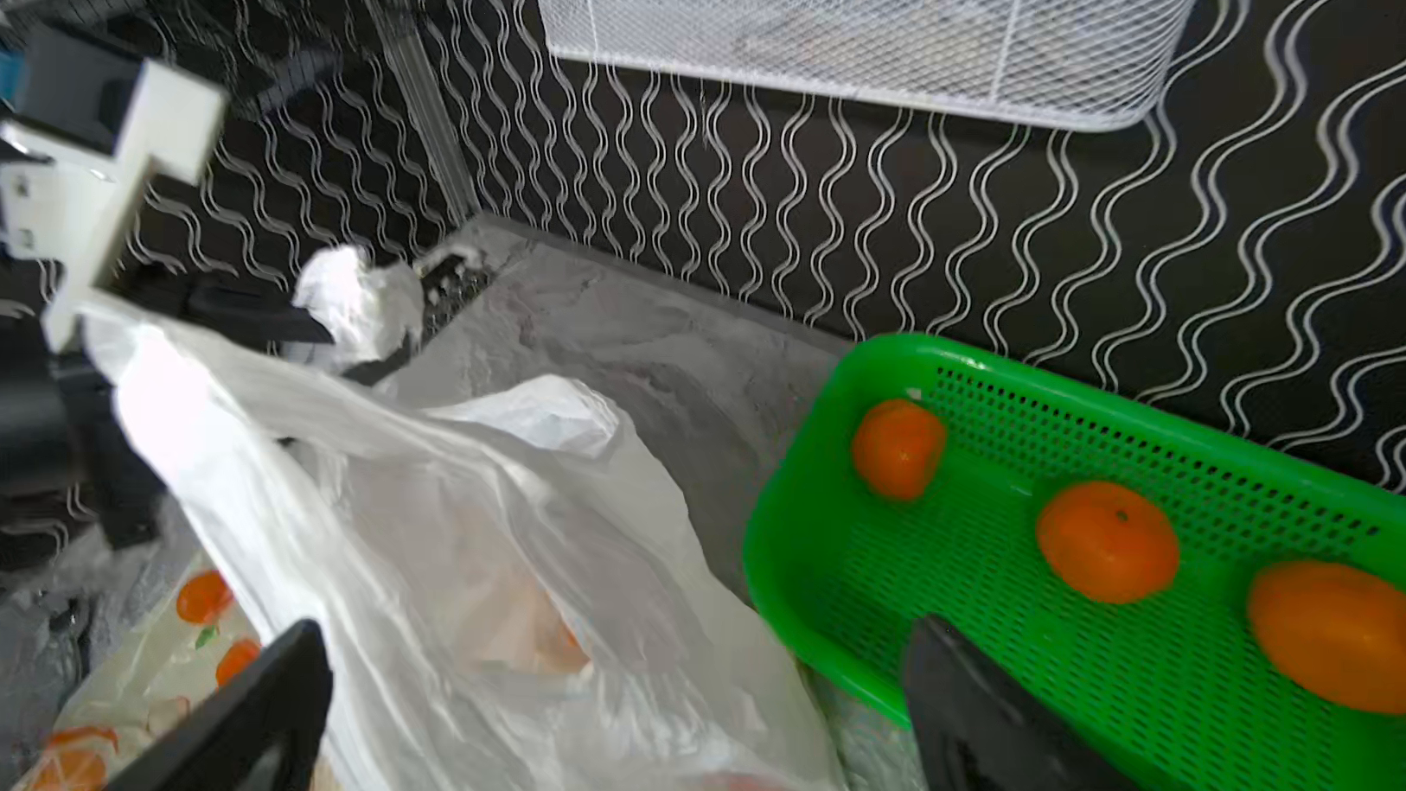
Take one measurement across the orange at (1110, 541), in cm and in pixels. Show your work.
True size ~ 7.4 cm
Opposite edges: (1078, 590), (1141, 496)
Size in the image = sqrt((1141 - 1078)**2 + (590 - 496)**2) = 113 px
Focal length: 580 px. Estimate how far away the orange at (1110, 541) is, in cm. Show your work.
Distance = focal length * true size / size in the image = 580 * 7.4 / 113 = 38.0 cm
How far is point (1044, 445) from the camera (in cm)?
45.2
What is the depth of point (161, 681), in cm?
47.2
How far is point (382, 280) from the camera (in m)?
0.21
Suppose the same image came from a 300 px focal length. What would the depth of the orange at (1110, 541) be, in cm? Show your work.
Distance = focal length * true size / size in the image = 300 * 7.4 / 113 = 19.6 cm
